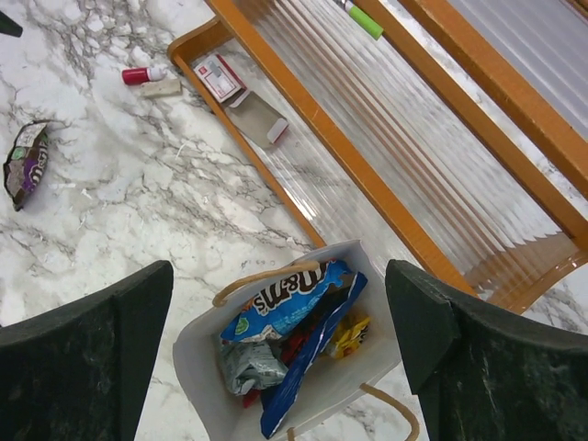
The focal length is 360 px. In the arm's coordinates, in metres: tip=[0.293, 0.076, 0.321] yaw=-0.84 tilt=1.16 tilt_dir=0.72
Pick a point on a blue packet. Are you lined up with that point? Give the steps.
Blue packet: pixel (282, 303)
Where the gripper would land, going straight down: (278, 296)
Gap right in the image ≈ 0.002 m
Gap up in the image ≈ -0.006 m
Image right, in the arm's axes = (cos(yaw), sin(yaw)) = (cos(-0.84), sin(-0.84)) = (0.667, -0.745)
Image up, in the arm's axes = (-sin(yaw), cos(yaw)) = (0.745, 0.667)
Move = gap right * image right + gap up * image up = 0.002 * (0.667, -0.745) + (-0.006) * (0.745, 0.667) = (-0.003, -0.005) m
Target = tip + move = (0.293, 0.076) + (-0.003, -0.005) = (0.290, 0.071) m
Length of the move = sqrt((-0.003)^2 + (-0.005)^2) = 0.006 m
Lined up (within 0.02 m)? 0.006 < 0.02, so yes
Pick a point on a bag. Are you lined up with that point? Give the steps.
Bag: pixel (333, 383)
Where the gripper would land, going straight down: (278, 296)
Gap right in the image ≈ 0.044 m
Gap up in the image ≈ -0.069 m
Image right, in the arm's axes = (cos(yaw), sin(yaw)) = (cos(-0.84), sin(-0.84)) = (0.667, -0.745)
Image up, in the arm's axes = (-sin(yaw), cos(yaw)) = (0.745, 0.667)
Move = gap right * image right + gap up * image up = 0.044 * (0.667, -0.745) + (-0.069) * (0.745, 0.667) = (-0.022, -0.079) m
Target = tip + move = (0.293, 0.076) + (-0.022, -0.079) = (0.271, -0.003) m
Length of the move = sqrt((-0.022)^2 + (-0.079)^2) = 0.082 m
Lined up (within 0.02 m)? 0.082 >= 0.02, so no
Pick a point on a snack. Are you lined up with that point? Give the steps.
Snack: pixel (25, 163)
Where the gripper would land, going straight down: (278, 296)
Gap right in the image ≈ -0.312 m
Gap up in the image ≈ 0.171 m
Image right, in the arm's axes = (cos(yaw), sin(yaw)) = (cos(-0.84), sin(-0.84)) = (0.667, -0.745)
Image up, in the arm's axes = (-sin(yaw), cos(yaw)) = (0.745, 0.667)
Move = gap right * image right + gap up * image up = -0.312 * (0.667, -0.745) + 0.171 * (0.745, 0.667) = (-0.081, 0.346) m
Target = tip + move = (0.293, 0.076) + (-0.081, 0.346) = (0.212, 0.422) m
Length of the move = sqrt((-0.081)^2 + 0.346^2) = 0.355 m
Lined up (within 0.02 m)? 0.355 >= 0.02, so no
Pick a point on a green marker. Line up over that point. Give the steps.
Green marker: pixel (362, 18)
Where the gripper would land, going straight down: (278, 296)
Gap right in the image ≈ 0.082 m
Gap up in the image ≈ 0.266 m
Image right, in the arm's axes = (cos(yaw), sin(yaw)) = (cos(-0.84), sin(-0.84)) = (0.667, -0.745)
Image up, in the arm's axes = (-sin(yaw), cos(yaw)) = (0.745, 0.667)
Move = gap right * image right + gap up * image up = 0.082 * (0.667, -0.745) + 0.266 * (0.745, 0.667) = (0.253, 0.116) m
Target = tip + move = (0.293, 0.076) + (0.253, 0.116) = (0.546, 0.192) m
Length of the move = sqrt(0.253^2 + 0.116^2) = 0.278 m
Already lined up (within 0.02 m)? 0.278 >= 0.02, so no
